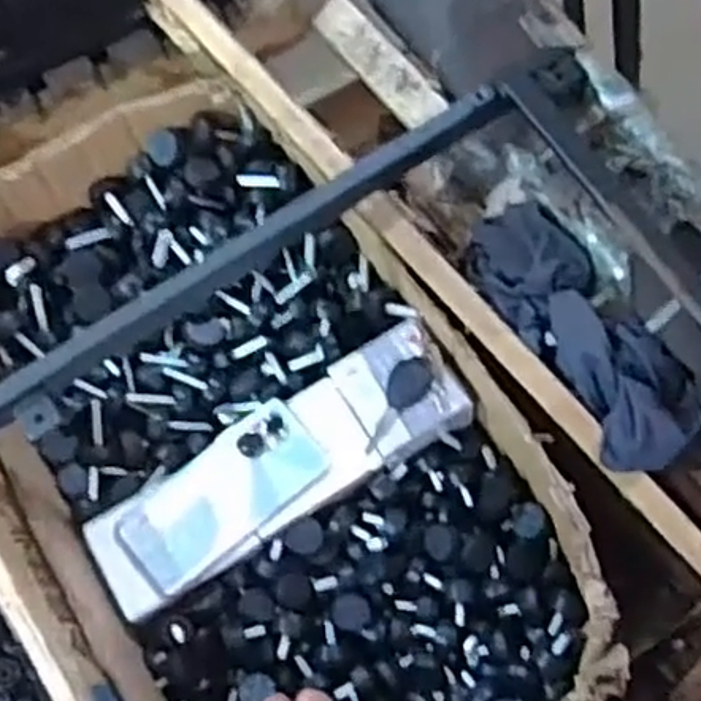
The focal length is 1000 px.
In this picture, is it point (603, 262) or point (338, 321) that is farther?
point (338, 321)

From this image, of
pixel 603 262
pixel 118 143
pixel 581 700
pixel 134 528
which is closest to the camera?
pixel 581 700

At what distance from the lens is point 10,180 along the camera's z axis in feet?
2.687

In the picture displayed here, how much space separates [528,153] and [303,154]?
0.169 metres

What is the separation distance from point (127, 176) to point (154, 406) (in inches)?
7.83

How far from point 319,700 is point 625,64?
2.626 feet

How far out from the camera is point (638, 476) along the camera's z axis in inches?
25.30

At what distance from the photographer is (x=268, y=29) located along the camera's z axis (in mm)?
1776

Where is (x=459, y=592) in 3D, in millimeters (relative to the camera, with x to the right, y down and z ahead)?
(82, 182, 743)

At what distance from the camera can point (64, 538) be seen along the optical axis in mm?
769

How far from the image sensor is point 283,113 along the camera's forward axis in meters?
0.780

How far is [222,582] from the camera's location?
76.3 cm

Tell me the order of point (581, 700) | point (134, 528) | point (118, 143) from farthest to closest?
1. point (118, 143)
2. point (134, 528)
3. point (581, 700)

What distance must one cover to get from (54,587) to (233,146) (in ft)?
1.233

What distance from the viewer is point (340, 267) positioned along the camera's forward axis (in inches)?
32.76

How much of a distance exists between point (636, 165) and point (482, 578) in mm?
324

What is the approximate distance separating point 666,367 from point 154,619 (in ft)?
1.363

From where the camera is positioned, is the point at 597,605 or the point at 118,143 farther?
the point at 118,143

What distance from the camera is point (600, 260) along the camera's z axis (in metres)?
0.704

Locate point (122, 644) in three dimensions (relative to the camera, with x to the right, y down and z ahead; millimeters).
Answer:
(-163, 212, 730)

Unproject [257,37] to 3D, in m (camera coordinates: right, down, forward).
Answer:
(-0.158, -0.543, 1.787)

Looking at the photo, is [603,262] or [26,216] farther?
[26,216]

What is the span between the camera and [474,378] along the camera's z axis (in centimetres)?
74.3
